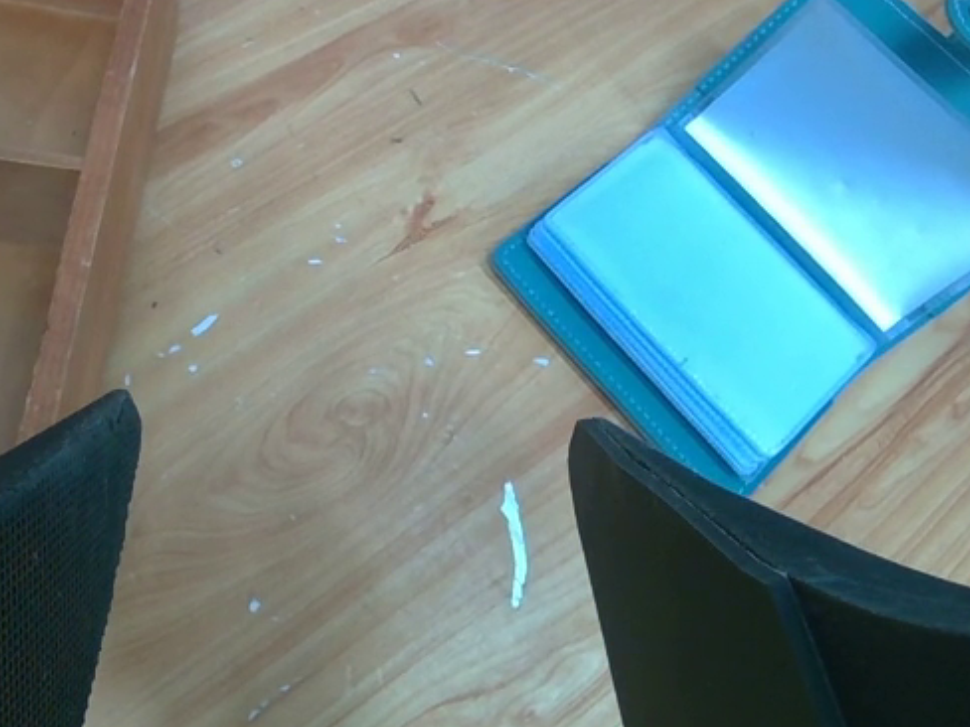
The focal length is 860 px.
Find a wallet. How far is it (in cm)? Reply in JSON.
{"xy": [849, 175], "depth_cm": 25.7}
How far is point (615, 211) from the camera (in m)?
0.263
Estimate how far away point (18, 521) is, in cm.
9.9
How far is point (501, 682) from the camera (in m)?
0.225
